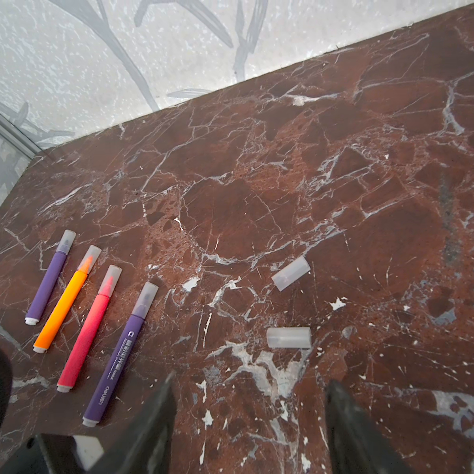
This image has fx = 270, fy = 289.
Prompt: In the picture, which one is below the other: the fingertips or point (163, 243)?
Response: The fingertips.

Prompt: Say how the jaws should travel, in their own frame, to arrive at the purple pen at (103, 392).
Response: Left 140mm, then down 152mm, then forward 105mm.

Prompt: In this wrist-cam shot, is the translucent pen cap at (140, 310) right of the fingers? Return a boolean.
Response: False

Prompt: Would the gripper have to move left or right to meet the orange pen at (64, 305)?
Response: Left.

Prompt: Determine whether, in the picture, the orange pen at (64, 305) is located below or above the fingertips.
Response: Above.

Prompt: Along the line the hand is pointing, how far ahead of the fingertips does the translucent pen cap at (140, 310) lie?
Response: ~166mm.

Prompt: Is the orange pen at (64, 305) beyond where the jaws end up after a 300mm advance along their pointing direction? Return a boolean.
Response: False

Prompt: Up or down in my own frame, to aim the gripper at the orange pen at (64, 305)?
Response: Down.

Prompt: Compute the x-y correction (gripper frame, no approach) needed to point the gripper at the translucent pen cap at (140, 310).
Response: Left 118mm, then down 109mm.

